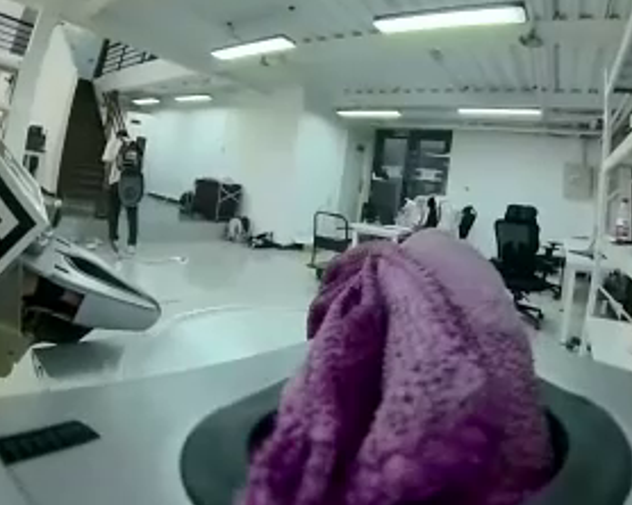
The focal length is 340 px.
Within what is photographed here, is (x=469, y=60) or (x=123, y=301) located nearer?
(x=123, y=301)

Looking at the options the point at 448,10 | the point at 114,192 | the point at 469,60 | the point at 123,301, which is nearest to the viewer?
the point at 123,301

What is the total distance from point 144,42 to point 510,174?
237.03 inches

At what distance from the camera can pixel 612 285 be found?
1.87 metres

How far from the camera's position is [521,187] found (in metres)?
4.87

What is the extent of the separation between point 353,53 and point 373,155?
237.3cm

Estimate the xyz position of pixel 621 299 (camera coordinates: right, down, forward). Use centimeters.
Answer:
(198.5, 44.1, 176.8)

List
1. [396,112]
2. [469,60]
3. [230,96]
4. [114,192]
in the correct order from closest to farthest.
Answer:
[469,60] < [114,192] < [396,112] < [230,96]

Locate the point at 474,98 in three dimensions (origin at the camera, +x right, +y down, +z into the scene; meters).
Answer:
(2.284, -2.232, 4.328)

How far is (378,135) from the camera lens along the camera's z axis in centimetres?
571.1

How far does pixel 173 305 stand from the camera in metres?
3.05

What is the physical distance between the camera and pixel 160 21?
3576 mm

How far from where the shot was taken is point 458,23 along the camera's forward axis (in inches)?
77.84

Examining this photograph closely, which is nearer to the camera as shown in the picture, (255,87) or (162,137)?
(255,87)

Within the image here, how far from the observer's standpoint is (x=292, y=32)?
348.9 cm

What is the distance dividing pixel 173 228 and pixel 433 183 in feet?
13.95

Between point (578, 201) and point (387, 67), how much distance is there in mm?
3826

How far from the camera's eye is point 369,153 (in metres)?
5.80

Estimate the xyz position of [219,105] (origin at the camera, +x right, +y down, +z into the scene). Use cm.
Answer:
(-190.1, -261.3, 612.0)

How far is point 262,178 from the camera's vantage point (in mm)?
5909

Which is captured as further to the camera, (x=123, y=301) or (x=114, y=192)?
(x=114, y=192)

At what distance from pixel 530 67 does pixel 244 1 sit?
3355 millimetres

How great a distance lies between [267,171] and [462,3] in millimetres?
4224
